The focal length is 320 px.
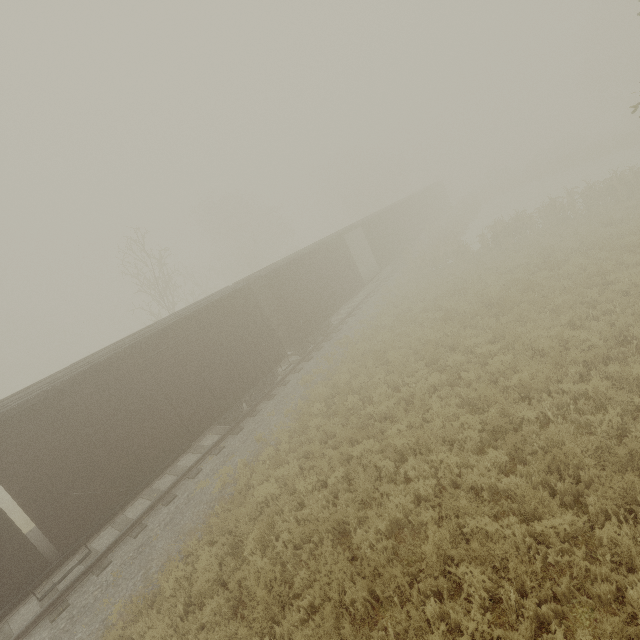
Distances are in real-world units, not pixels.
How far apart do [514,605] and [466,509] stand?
1.35 meters

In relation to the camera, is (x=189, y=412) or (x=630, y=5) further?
(x=630, y=5)

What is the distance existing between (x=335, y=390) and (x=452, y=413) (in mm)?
5268

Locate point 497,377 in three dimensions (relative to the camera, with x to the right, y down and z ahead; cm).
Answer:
(499, 162, 899)

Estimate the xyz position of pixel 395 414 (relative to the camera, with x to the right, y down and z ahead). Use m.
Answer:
(2.25, 2.81, 9.52)

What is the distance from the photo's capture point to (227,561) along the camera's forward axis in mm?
7055

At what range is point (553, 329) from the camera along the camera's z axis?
935cm

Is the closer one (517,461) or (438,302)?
(517,461)

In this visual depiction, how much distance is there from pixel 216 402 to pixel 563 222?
2152cm

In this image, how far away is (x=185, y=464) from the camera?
11.8 metres

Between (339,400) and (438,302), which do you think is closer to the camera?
(339,400)

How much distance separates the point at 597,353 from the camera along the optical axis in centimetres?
762

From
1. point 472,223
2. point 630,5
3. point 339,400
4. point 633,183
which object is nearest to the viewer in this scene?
point 339,400

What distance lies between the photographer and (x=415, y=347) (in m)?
12.9

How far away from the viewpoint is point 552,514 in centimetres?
507

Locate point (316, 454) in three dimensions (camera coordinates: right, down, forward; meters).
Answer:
(-0.10, 3.72, 8.84)

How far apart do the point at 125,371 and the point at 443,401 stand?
29.9ft

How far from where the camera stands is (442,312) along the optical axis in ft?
48.5

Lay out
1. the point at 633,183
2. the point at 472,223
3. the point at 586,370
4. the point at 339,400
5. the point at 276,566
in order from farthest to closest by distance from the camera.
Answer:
the point at 472,223, the point at 633,183, the point at 339,400, the point at 586,370, the point at 276,566
